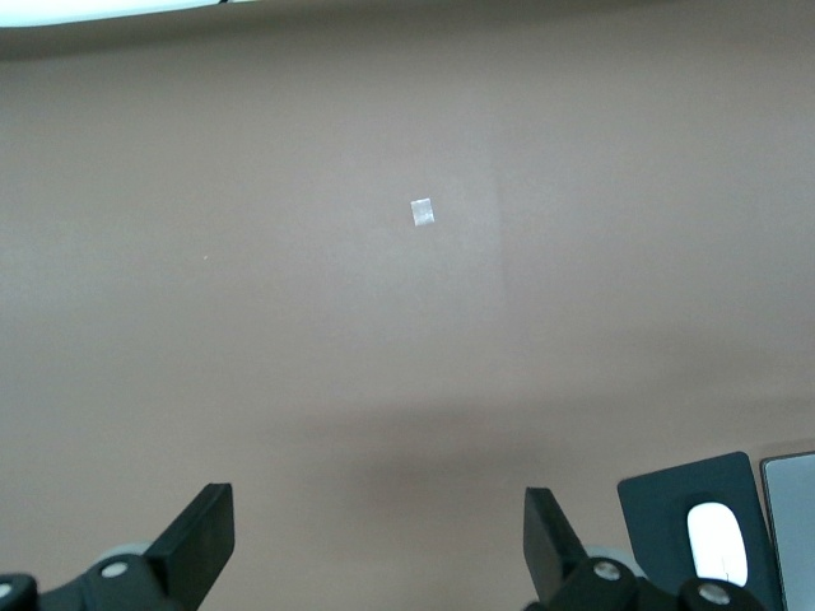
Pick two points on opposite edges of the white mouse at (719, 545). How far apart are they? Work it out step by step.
True span: about 5.9 cm
Edges: (692, 550), (742, 541)
Apparent span = sqrt((742 - 692)^2 + (550 - 541)^2) = 51 px
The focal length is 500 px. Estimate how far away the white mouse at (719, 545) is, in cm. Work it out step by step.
Distance = focal length * true span / apparent span = 500 * 5.9 / 51 = 57.8 cm
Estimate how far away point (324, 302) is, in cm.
61.5
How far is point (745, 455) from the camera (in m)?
0.59
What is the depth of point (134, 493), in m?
0.64
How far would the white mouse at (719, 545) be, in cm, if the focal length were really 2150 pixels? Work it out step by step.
Distance = focal length * true span / apparent span = 2150 * 5.9 / 51 = 248.7 cm
